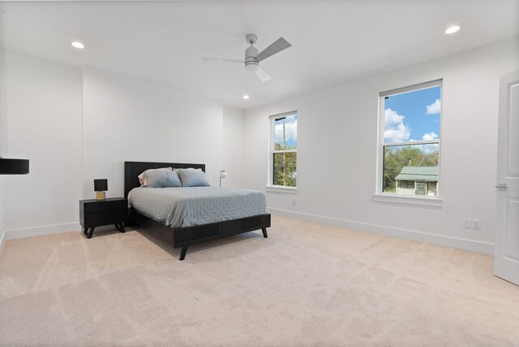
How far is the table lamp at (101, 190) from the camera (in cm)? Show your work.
Edge pixels: (100, 178), (101, 199)
True size: about 32.5 cm
Apparent size = sqrt((101 - 100)^2 + (199 - 178)^2) = 21 px
Focal length: about 240 px
Depth = focal length * true size / apparent size = 240 * 32.5 / 21 = 371.4 cm
